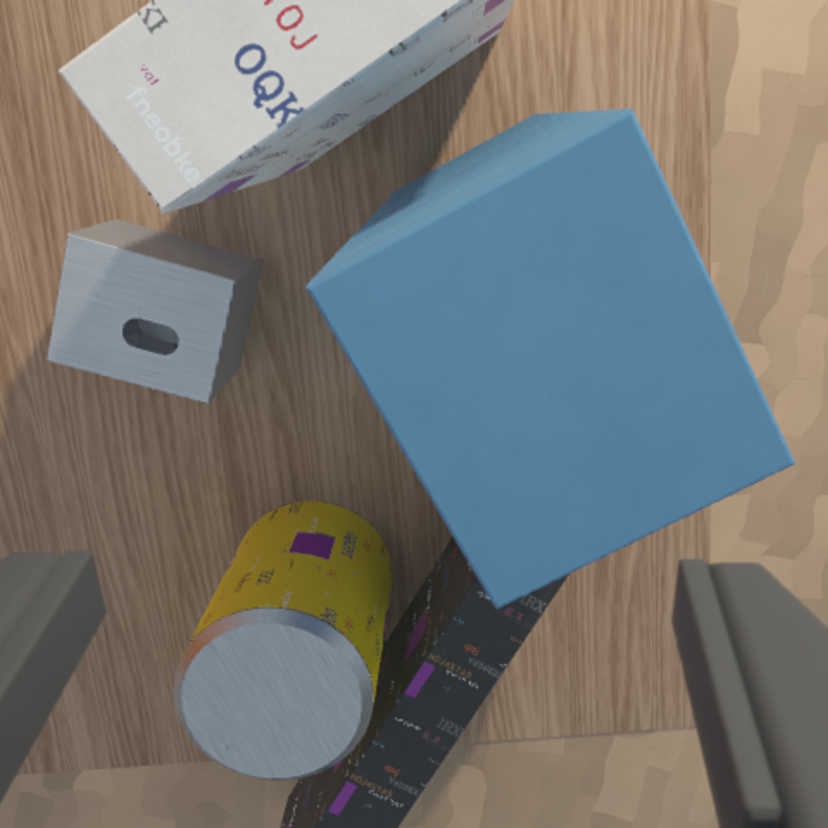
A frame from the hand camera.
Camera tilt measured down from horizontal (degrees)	73
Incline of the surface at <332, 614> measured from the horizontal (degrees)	89
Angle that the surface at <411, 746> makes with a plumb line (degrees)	90
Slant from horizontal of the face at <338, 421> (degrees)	0
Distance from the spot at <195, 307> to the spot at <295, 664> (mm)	139
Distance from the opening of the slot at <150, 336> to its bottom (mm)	19
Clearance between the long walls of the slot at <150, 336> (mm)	12
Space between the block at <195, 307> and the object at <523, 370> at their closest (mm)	65
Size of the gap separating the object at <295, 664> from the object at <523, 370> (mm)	98
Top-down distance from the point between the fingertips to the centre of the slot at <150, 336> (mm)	120
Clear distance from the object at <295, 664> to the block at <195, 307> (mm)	66
